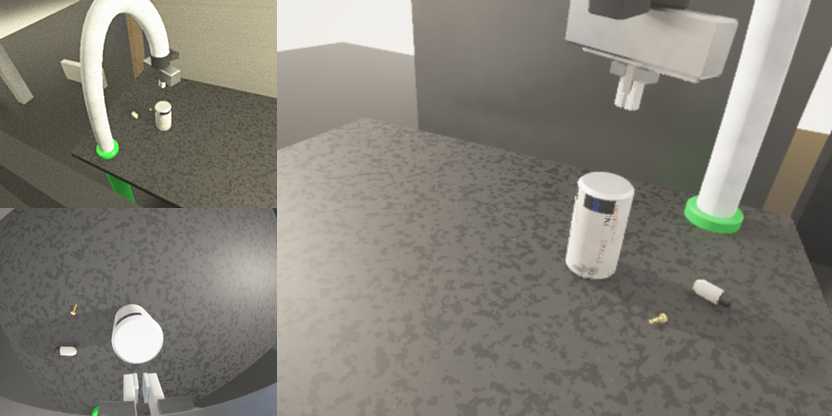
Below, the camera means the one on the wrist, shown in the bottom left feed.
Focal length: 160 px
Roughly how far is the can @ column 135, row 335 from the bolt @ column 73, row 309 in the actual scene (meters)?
0.161m

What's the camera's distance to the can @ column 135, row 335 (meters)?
0.188m

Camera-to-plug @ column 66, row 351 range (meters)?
0.286m

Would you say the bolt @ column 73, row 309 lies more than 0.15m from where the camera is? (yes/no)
yes

